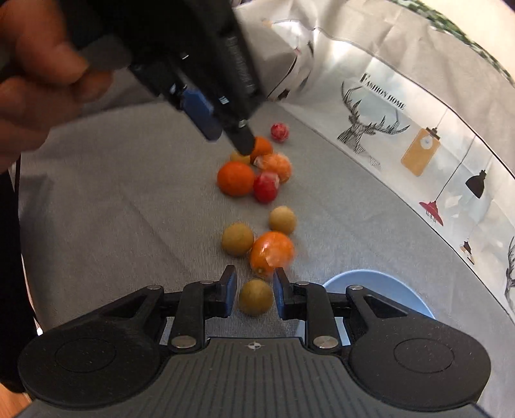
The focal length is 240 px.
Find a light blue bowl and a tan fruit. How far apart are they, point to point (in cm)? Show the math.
Light blue bowl: at (386, 286), depth ≈ 21.2 cm
Tan fruit: at (256, 296), depth ≈ 16.5 cm
Offset in the image plane ≈ 13.4 cm
Depth offset = 21.2 − 16.5 = 4.7 cm
Total distance = √(offset in the image plane² + depth offset²) = √(13.4² + 4.7²) = 14.2 cm
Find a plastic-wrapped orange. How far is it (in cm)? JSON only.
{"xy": [272, 251], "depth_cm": 19.0}
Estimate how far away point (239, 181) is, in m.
0.242
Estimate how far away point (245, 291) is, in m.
0.169
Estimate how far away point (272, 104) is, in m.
0.485
